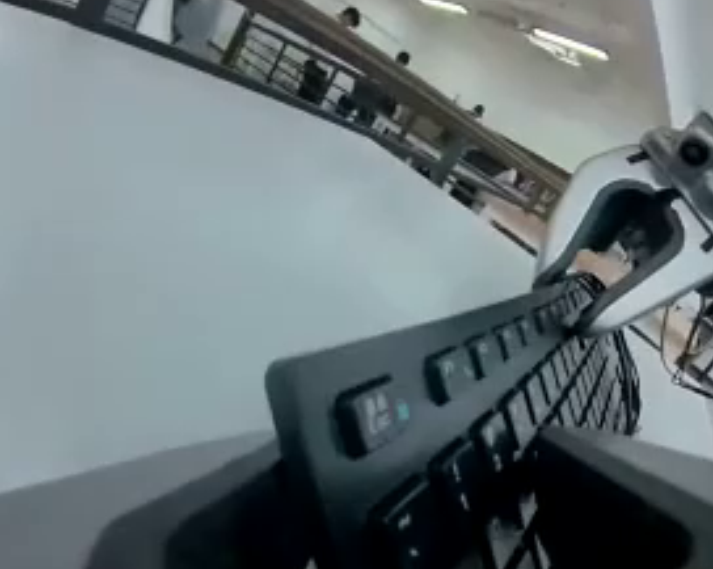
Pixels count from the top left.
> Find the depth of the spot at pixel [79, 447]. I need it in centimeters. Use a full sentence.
Measured from the camera, the spot at pixel [79, 447] is 13.1 centimeters away.
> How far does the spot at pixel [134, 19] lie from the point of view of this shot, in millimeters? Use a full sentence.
The z-distance from the camera to the spot at pixel [134, 19] is 4621 millimeters.
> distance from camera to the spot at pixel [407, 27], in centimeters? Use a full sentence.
Measured from the camera, the spot at pixel [407, 27] is 552.7 centimeters away.
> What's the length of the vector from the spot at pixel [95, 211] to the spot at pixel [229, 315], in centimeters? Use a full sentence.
The spot at pixel [95, 211] and the spot at pixel [229, 315] are 12.4 centimeters apart.
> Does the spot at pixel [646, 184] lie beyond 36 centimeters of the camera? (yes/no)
no
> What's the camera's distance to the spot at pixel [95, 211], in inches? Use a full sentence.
Looking through the camera, the spot at pixel [95, 211] is about 10.0 inches away.
